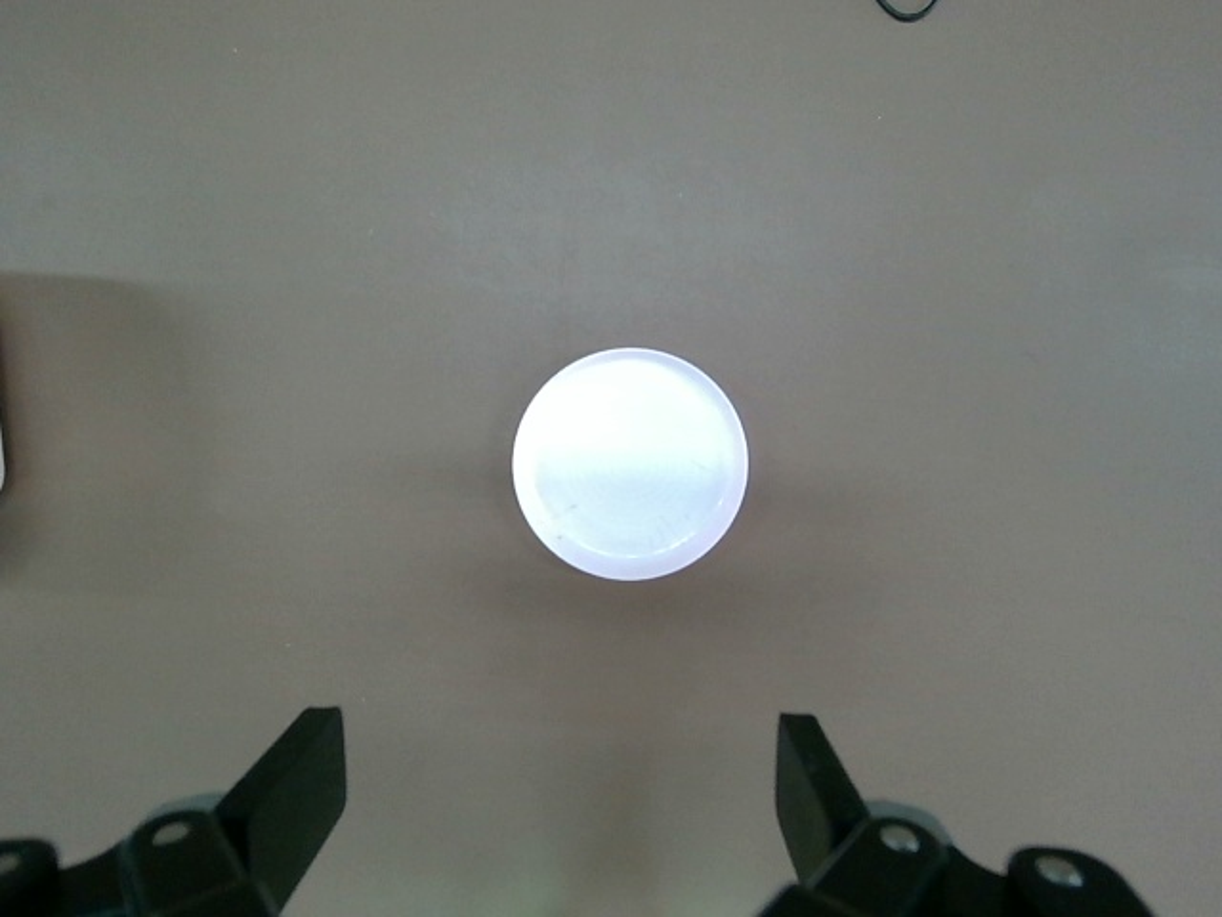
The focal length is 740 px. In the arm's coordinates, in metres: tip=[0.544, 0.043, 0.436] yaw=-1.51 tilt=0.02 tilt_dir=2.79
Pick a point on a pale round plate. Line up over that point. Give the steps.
Pale round plate: at (629, 465)
Spot straight below the gripper: (601, 461)
Offset right in the picture ≈ 0.023 m
Offset up in the picture ≈ -0.003 m
Picture right, in the arm's axes = (cos(yaw), sin(yaw)) = (cos(-1.51), sin(-1.51)) = (0.061, -0.998)
Picture up, in the arm's axes = (-sin(yaw), cos(yaw)) = (0.998, 0.061)
Move = offset right · picture right + offset up · picture up = 0.023 · (0.061, -0.998) + (-0.003) · (0.998, 0.061) = (-0.002, -0.023) m
Target = tip + move = (0.544, 0.043) + (-0.002, -0.023) = (0.542, 0.020) m
Distance to move = √((-0.002)² + (-0.023)²) = 0.023 m
Lined up before the move (within 0.02 m)? 0.023 ≥ 0.02, so no
